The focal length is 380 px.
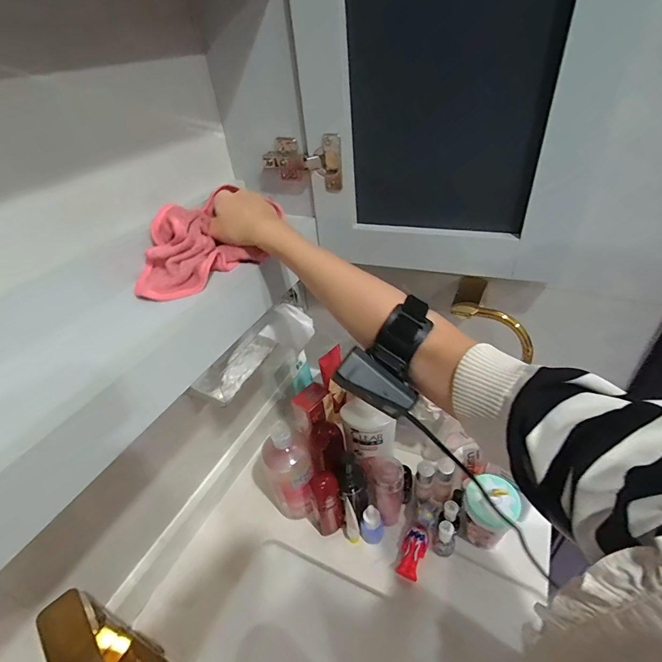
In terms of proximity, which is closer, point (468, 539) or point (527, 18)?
point (527, 18)

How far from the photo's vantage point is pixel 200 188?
0.45 m

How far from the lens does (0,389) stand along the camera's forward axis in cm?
28.9

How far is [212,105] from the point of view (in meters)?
0.47

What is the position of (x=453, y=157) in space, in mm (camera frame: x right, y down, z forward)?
(154, -219, 474)

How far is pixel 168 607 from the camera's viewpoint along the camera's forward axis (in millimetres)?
548

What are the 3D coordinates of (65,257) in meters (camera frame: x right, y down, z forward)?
(-0.240, -0.066, 0.340)

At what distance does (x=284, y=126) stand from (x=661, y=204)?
38.9cm

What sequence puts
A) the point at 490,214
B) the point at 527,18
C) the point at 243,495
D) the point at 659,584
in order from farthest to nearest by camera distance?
the point at 243,495, the point at 490,214, the point at 527,18, the point at 659,584

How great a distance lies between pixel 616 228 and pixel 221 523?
653 millimetres

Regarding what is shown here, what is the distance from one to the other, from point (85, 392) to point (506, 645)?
0.55m

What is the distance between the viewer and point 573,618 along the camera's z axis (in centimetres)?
19.8

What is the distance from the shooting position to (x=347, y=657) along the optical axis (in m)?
0.54

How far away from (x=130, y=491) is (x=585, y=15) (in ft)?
2.22

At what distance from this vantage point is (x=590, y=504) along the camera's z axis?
20.0 centimetres

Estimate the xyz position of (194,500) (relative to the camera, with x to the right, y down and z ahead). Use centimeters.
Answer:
(-21.2, 26.4, 58.3)

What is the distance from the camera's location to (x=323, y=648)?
1.816 feet

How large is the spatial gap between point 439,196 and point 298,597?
63.3cm

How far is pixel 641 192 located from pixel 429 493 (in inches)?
18.03

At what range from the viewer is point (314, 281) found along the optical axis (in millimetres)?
356

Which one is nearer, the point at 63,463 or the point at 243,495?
the point at 63,463

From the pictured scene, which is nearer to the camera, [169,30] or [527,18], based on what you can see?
[527,18]

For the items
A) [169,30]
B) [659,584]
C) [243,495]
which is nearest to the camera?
[659,584]
